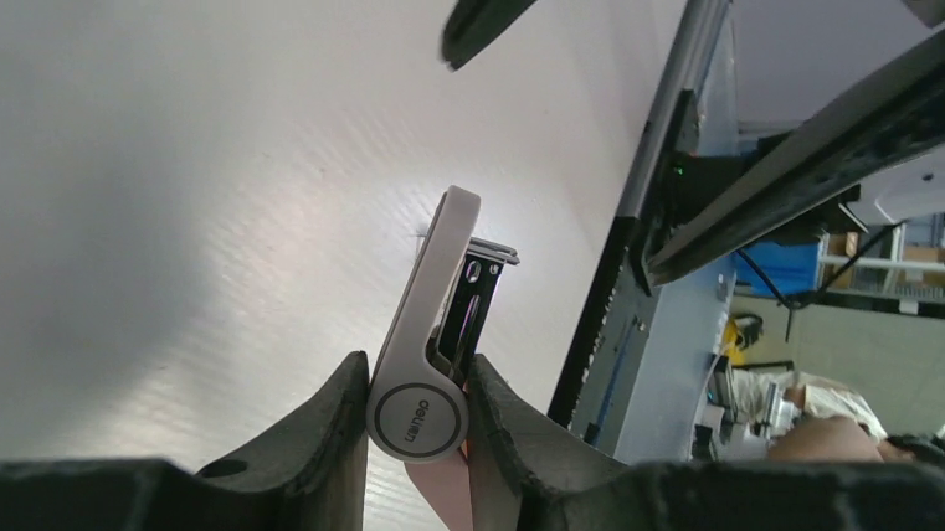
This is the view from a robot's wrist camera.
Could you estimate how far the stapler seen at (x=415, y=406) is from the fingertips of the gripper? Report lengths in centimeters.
Approx. 2.4cm.

